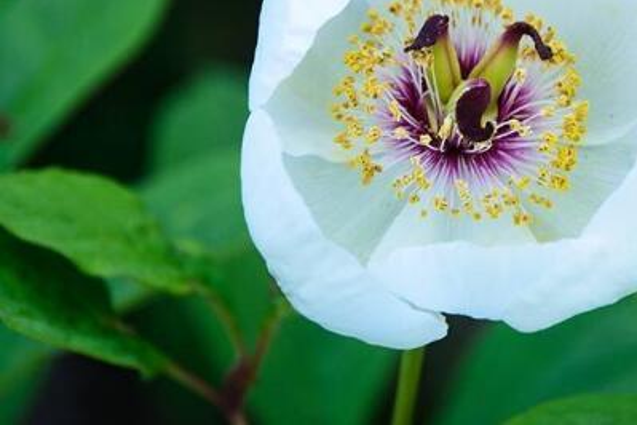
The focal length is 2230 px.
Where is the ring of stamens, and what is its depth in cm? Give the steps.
Pixel: (427, 107)
Opposite edges: (350, 47), (573, 168)
Span in pixels = sqrt((573 - 350)^2 + (168 - 47)^2) = 254 px
Real span ≈ 3.3 cm
Depth = focal length * real span / span in pixels = 2230 * 3.3 / 254 = 29.0 cm
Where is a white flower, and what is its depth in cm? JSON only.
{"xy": [482, 91], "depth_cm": 28.1}
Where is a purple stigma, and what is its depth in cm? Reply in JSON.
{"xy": [473, 111], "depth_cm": 28.3}
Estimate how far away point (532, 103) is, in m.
0.29
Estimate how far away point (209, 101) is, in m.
0.39
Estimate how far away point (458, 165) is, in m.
0.29
